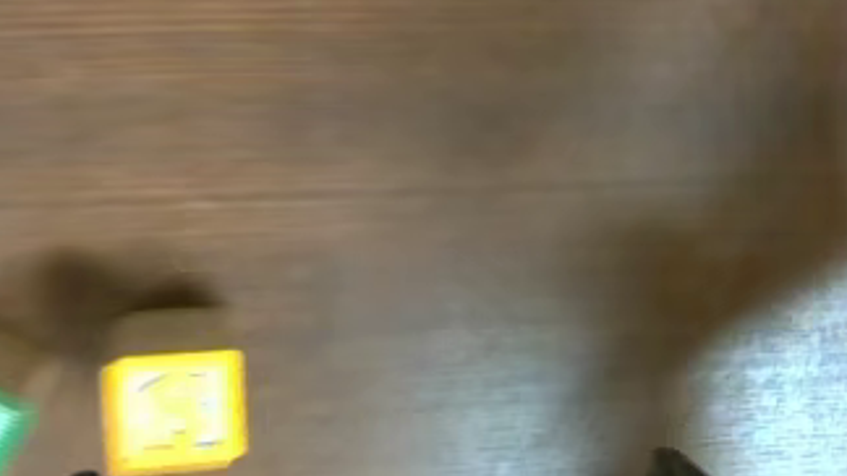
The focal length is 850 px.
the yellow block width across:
3 cm
